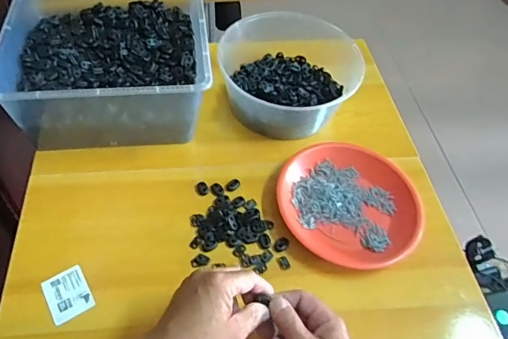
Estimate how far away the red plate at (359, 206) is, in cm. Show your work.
Edge pixels: (276, 204), (422, 204)
True span: about 20.3 cm
Span in pixels = 422 - 276 = 146 px
Focal length: about 440 px
Distance from the camera = focal length * true span / span in pixels = 440 * 20.3 / 146 = 61.2 cm
